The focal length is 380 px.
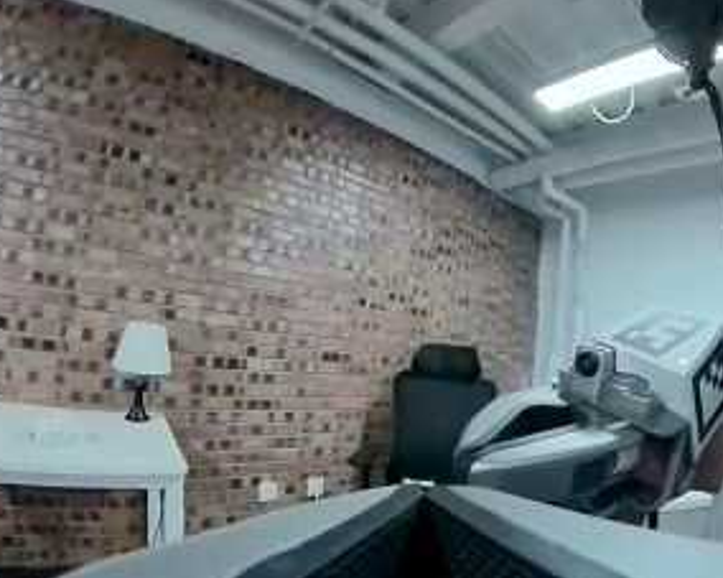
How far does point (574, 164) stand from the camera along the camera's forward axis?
216.5 cm

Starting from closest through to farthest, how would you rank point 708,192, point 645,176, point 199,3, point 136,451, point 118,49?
point 136,451, point 118,49, point 199,3, point 708,192, point 645,176

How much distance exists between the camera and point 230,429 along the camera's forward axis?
5.317ft

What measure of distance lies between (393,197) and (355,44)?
84.7 centimetres

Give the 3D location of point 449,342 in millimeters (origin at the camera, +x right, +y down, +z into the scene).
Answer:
(559, 344, 2392)

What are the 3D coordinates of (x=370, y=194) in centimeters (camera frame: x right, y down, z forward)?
(4.4, -52.2, 209.5)

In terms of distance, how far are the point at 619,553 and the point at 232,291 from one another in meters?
1.722

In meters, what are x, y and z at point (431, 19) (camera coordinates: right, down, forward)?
(0.321, -1.381, 1.714)

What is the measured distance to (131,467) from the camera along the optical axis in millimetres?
903

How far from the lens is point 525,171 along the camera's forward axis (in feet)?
8.025

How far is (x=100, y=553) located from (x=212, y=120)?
1.886 metres

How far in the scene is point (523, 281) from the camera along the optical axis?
288.6cm

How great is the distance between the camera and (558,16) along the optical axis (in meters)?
1.667

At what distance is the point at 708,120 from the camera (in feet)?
5.088

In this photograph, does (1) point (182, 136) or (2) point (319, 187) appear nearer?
(1) point (182, 136)

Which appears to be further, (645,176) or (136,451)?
(645,176)

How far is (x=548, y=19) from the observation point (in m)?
1.700

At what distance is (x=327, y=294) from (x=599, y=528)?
6.121 ft

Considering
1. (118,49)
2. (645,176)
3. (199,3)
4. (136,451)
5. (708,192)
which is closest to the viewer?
(136,451)

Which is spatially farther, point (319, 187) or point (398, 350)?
point (398, 350)

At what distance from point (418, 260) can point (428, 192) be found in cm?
45.1

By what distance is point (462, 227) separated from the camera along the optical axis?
2.502 m

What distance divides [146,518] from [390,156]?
7.137 ft
